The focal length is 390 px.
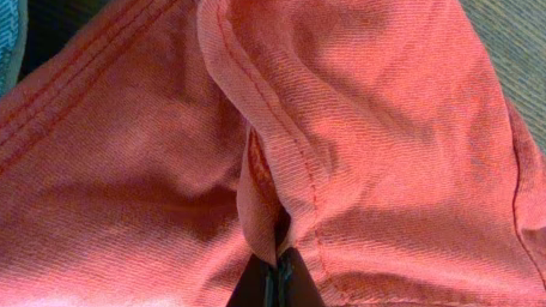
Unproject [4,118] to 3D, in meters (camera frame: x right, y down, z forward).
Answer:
(-0.064, -0.008, 0.093)

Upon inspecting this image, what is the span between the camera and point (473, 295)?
0.554 feet

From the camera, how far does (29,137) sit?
9.7 cm

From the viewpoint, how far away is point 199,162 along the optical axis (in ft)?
0.388

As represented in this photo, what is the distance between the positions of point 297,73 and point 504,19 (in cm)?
10.0

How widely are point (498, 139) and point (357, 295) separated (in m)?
0.085

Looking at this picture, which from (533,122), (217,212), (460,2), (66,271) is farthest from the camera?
(533,122)

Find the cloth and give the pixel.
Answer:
(352,95)

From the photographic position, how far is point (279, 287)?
0.249ft

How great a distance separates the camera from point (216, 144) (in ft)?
0.393

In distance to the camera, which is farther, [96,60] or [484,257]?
[484,257]

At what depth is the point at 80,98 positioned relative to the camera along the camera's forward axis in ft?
0.341

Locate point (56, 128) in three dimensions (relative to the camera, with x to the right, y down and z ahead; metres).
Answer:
(-0.056, -0.006, 0.101)

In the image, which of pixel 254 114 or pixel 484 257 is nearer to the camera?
pixel 254 114

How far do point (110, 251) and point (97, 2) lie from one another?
7.5 cm

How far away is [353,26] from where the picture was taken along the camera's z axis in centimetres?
12.3

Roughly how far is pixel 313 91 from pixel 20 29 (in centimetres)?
7.7

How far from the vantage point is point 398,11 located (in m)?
0.126
